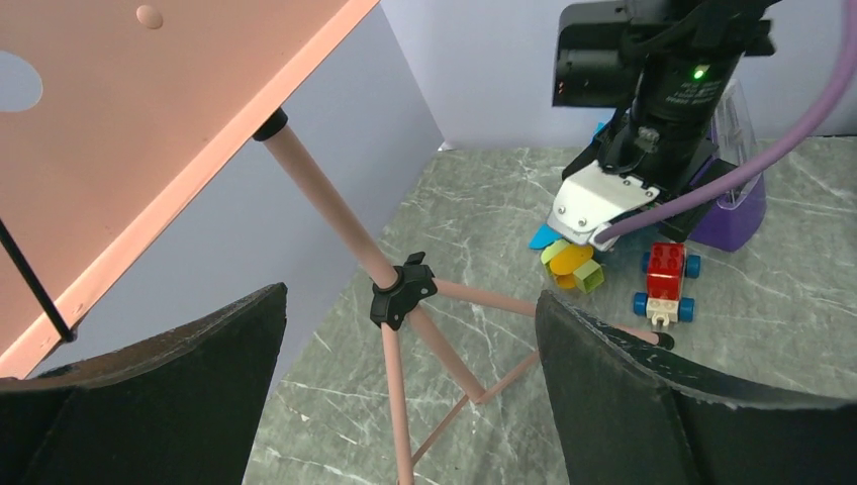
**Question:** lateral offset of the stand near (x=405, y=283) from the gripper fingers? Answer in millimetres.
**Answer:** left 12mm

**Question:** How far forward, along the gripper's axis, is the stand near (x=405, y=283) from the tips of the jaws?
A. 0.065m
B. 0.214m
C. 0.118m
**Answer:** C

